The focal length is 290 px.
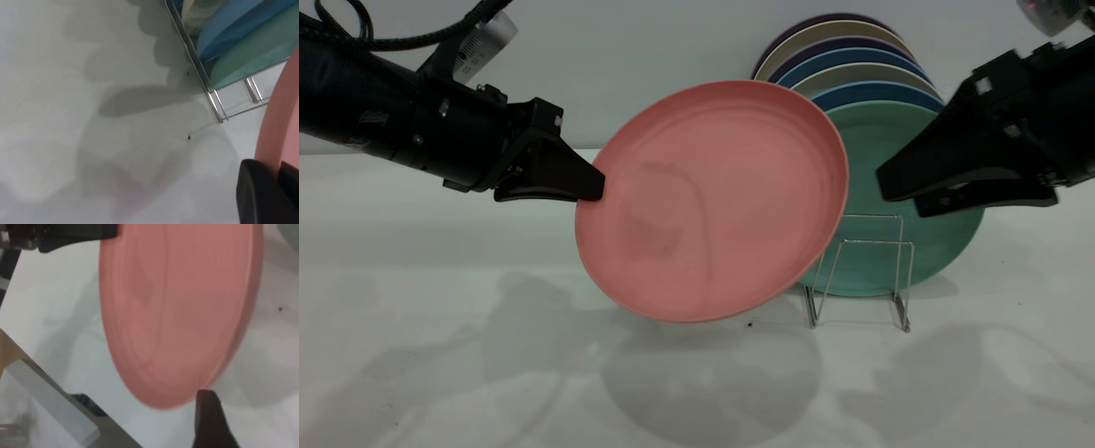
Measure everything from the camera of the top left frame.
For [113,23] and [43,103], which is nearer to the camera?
[43,103]

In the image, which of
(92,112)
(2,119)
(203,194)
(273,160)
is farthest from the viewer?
(203,194)

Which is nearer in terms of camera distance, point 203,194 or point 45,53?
point 45,53

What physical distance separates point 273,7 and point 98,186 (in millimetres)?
206

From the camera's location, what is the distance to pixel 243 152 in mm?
362

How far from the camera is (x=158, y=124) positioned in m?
0.299

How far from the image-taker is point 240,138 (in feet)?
1.202

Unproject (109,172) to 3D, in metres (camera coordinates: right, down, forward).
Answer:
(-0.035, 0.054, 0.255)

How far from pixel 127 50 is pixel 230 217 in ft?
0.713

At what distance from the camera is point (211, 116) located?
34.7cm

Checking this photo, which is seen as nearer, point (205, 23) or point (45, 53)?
point (45, 53)

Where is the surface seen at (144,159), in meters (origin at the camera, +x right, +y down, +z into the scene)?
(-0.005, 0.046, 0.279)

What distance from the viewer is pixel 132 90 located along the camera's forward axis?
0.293 m

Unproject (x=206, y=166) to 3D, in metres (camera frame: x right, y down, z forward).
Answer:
(0.063, 0.061, 0.321)

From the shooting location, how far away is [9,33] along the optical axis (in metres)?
0.240

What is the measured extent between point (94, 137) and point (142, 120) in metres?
0.055

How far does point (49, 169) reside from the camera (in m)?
0.227

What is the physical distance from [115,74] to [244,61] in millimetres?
122

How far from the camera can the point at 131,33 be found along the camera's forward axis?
1.024 ft

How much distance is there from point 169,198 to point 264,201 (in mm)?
200

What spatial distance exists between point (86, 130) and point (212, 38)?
14.0cm

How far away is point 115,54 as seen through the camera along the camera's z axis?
0.294 meters

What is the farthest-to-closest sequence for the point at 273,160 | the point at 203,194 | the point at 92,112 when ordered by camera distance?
the point at 203,194 → the point at 92,112 → the point at 273,160
